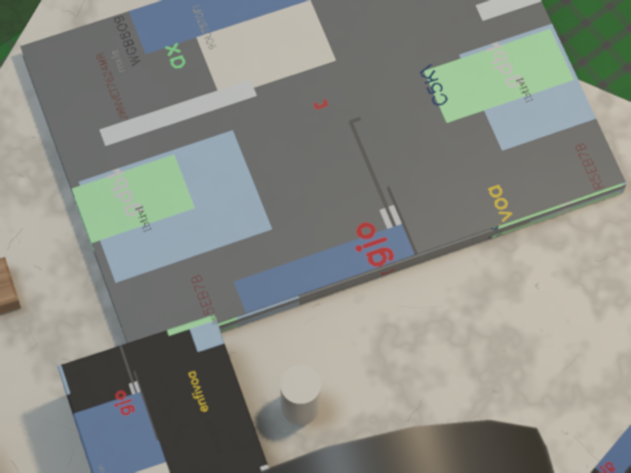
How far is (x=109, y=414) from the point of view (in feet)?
2.969

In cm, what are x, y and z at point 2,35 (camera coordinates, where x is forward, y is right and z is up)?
(169.3, -24.5, 15.7)

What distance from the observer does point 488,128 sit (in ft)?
3.248

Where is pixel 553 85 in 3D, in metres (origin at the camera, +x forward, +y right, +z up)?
(0.999, 0.110, 0.070)

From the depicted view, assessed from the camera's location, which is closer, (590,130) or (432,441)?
(432,441)

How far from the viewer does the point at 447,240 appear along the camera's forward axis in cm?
96.8

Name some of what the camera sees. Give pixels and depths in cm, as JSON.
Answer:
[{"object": "book", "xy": [308, 144], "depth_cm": 98.6}]

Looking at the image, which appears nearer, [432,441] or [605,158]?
[432,441]

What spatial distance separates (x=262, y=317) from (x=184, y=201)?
0.064 metres

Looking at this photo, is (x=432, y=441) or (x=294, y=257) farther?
(x=294, y=257)

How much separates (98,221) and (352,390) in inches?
5.41

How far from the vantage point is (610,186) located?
3.214 ft

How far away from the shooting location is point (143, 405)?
2.975ft

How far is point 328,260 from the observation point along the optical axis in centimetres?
96.4

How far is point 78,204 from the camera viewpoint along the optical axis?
3.193ft

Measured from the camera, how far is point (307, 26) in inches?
39.72

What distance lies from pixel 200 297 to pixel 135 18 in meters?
0.143

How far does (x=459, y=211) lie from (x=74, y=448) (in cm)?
20.2
